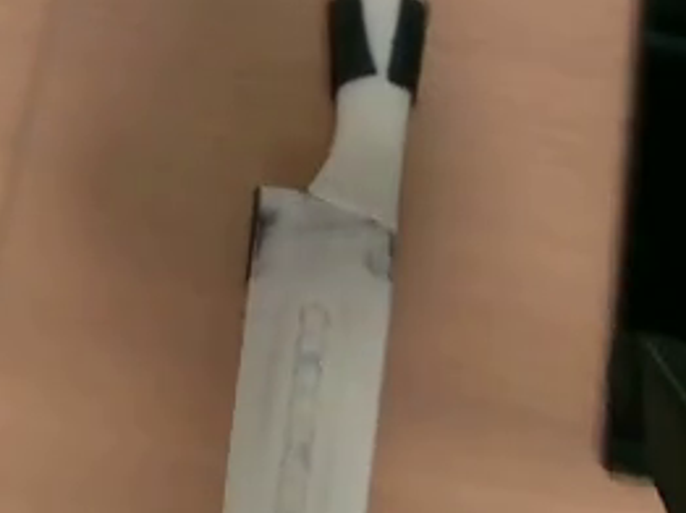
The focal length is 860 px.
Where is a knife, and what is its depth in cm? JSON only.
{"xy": [325, 229], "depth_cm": 27.7}
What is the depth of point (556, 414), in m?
0.28
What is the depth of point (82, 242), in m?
0.29
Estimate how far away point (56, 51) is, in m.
0.30
